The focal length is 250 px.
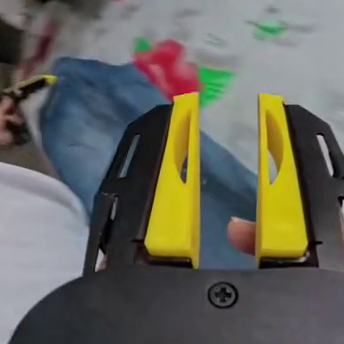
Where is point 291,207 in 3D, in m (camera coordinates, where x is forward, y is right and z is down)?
(0.068, 0.034, 0.012)

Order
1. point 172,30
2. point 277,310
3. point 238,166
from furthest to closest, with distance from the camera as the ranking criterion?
point 172,30 → point 238,166 → point 277,310

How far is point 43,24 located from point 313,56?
1.165 m

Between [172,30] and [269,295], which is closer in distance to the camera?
[269,295]

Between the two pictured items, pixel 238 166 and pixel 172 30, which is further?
pixel 172 30

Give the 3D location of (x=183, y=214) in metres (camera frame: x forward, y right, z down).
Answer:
(0.074, 0.003, 0.013)

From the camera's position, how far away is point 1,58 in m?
1.072

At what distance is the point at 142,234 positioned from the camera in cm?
7.2

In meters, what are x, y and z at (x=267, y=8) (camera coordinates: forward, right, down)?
(0.263, 0.123, -0.213)

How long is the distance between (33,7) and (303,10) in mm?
1537

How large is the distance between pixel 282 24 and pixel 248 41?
5.2 cm

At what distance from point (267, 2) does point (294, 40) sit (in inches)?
2.98

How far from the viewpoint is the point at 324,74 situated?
222mm

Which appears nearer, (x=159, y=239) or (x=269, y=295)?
(x=269, y=295)

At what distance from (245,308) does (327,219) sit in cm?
3.5

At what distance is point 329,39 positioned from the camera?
21.3 centimetres

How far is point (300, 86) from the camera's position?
240mm

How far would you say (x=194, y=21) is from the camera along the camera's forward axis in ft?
1.144

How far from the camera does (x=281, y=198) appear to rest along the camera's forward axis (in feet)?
0.233

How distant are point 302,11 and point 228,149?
0.657ft

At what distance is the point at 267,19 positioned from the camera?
0.264 meters

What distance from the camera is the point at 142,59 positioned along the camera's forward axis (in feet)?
1.404

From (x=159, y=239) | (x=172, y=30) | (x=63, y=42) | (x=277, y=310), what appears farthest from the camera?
(x=63, y=42)
